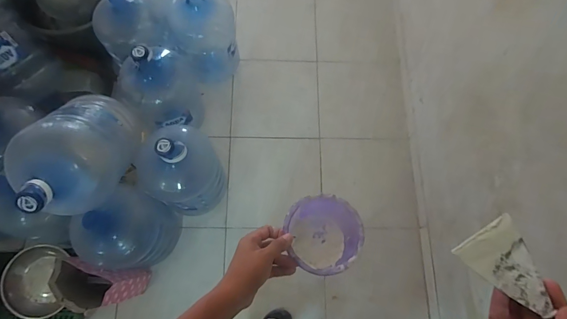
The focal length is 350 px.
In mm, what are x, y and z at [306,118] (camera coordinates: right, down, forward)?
(104, -187, 1615)

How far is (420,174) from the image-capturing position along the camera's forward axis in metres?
1.458

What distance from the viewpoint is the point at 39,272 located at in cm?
128.2

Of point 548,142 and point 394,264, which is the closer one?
point 548,142

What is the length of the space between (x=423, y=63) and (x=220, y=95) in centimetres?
88.7

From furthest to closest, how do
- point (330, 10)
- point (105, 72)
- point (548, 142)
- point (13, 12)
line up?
1. point (330, 10)
2. point (105, 72)
3. point (13, 12)
4. point (548, 142)

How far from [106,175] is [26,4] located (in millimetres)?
925

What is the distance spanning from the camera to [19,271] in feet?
4.026

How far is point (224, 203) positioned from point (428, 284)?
87.0 centimetres

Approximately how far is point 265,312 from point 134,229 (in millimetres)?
605

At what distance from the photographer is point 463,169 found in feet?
3.783

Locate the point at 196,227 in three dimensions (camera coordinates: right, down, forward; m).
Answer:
(-0.356, 0.279, 1.428)

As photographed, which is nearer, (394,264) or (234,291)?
(234,291)

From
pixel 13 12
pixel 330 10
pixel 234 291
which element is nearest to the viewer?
pixel 234 291

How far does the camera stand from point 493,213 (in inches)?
39.08

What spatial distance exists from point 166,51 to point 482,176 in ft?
3.948

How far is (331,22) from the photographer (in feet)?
5.941

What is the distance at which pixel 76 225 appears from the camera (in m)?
1.047

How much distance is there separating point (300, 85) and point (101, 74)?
2.999ft

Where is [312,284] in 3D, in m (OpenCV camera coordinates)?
(0.115, 0.497, 1.397)

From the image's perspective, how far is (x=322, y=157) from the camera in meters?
1.541

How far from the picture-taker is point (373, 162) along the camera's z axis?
152.5cm

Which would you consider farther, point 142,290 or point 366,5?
point 366,5
